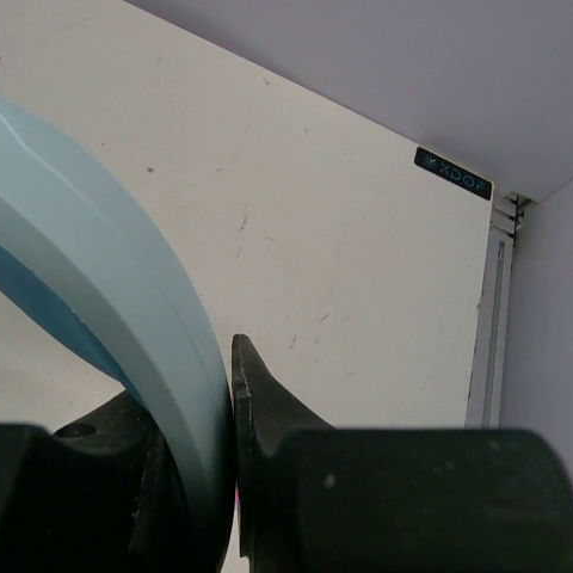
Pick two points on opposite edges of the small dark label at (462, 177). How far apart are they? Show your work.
True size: about 11.0 cm
Endpoints: (416, 154), (490, 192)
Size in pixels = sqrt((490 - 416)^2 + (192 - 154)^2) = 83 px
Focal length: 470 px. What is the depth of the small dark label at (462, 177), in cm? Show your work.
Distance = focal length * true size / size in pixels = 470 * 11.0 / 83 = 62.3 cm
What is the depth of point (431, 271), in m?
0.521
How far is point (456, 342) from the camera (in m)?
0.491
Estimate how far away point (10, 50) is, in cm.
50.6
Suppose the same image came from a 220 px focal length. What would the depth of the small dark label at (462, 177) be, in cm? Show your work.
Distance = focal length * true size / size in pixels = 220 * 11.0 / 83 = 29.2 cm
